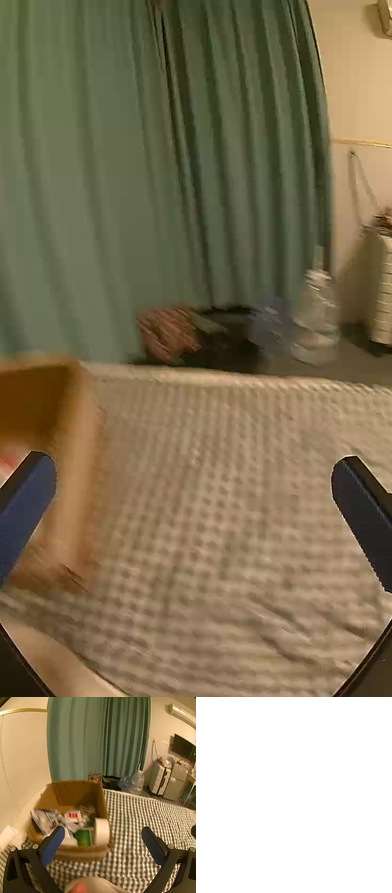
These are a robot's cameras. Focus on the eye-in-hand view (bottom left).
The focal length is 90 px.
larger camera distance the white tape roll at <102, 831> or the open cardboard box at <70, 793>: the open cardboard box
larger camera distance the checked cloth at <144, 817> or the spot at <108, 746>: the spot at <108, 746>
larger camera distance the spot at <115, 727> or the small fridge at <175, 781>: the spot at <115, 727>
larger camera distance the suitcase at <159, 781> or the red-and-white packet at <73, 815>: the suitcase
larger camera distance the spot at <135, 840> or the spot at <103, 760>: the spot at <103, 760>
larger camera distance the spot at <76, 741> or the spot at <118, 748>: the spot at <118, 748>
estimated depth of the spot at <174, 811>: 42.4 cm
estimated 3D distance, the suitcase at <159, 781> to the red-and-white packet at <73, 815>: 164.3 cm
